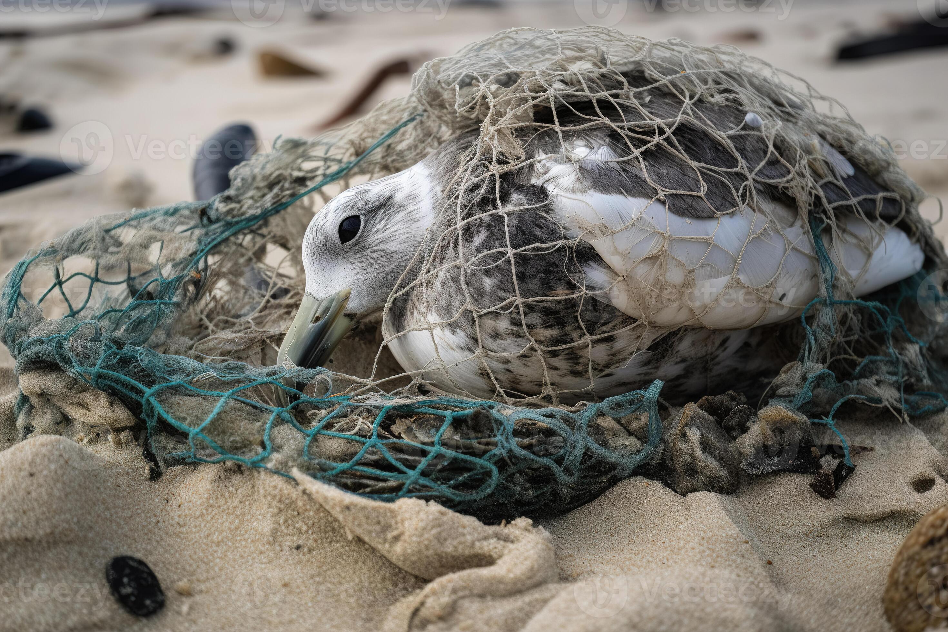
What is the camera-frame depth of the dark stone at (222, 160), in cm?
87.5
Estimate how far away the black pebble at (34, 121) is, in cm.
129.2
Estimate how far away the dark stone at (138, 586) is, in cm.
48.0
